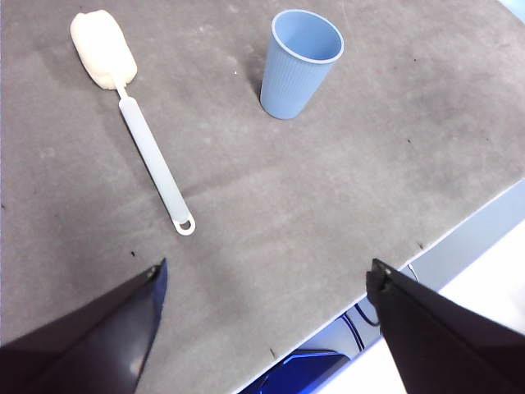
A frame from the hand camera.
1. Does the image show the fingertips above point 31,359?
Yes
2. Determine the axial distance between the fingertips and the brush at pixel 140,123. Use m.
0.281 meters
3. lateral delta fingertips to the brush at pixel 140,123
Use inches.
Left 5.3 inches
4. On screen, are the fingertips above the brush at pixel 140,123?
No
